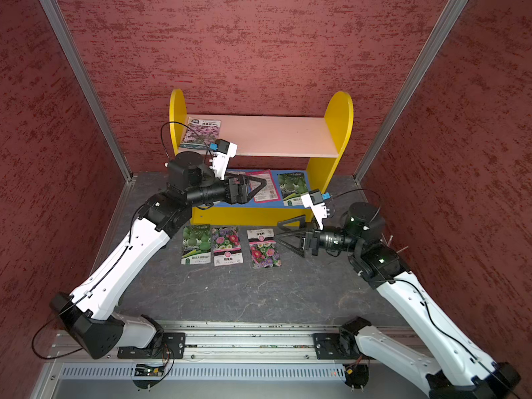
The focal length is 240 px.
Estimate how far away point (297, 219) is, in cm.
64.5
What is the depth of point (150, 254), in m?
0.465
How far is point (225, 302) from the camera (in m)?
0.842
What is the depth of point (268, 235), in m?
1.013
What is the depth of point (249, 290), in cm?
86.9
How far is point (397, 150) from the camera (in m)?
0.989
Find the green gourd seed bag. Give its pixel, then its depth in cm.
(196, 249), 96.8 cm
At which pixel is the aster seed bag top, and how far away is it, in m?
(227, 250), 0.966 m
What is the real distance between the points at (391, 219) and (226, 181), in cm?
85.0
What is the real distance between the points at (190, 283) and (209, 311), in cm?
12.4
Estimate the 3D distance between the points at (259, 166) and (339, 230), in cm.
72.7
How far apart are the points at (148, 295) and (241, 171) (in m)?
0.600
